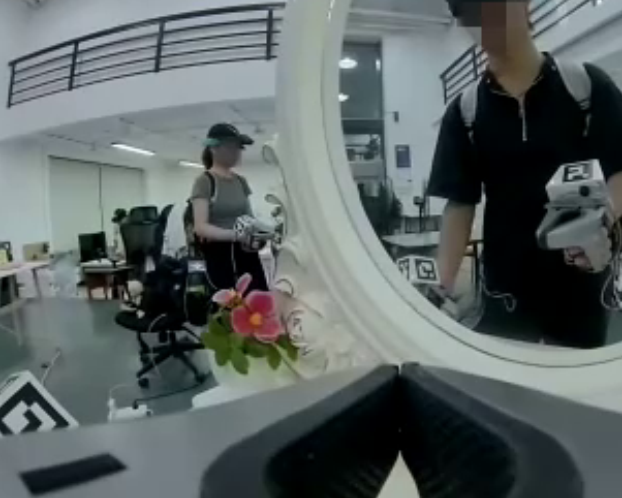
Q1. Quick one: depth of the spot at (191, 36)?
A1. The depth is 343.0 cm.

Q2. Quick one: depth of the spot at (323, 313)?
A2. The depth is 36.4 cm.

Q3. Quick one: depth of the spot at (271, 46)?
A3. The depth is 342.1 cm.

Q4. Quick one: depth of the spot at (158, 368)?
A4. The depth is 208.5 cm.

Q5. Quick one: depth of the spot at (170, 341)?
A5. The depth is 211.1 cm.

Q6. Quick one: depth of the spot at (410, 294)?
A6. The depth is 31.6 cm.

